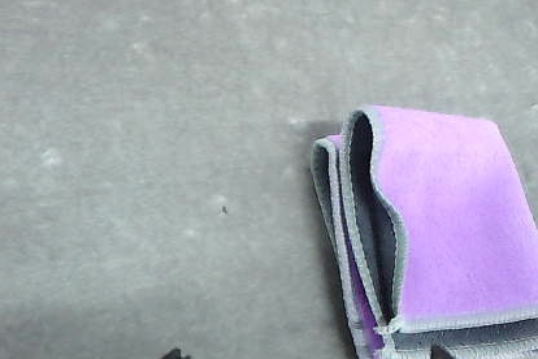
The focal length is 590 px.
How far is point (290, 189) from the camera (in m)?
0.307
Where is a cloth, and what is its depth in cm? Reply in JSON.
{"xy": [439, 241], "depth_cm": 28.2}
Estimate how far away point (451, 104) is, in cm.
37.1
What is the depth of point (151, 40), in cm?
31.7
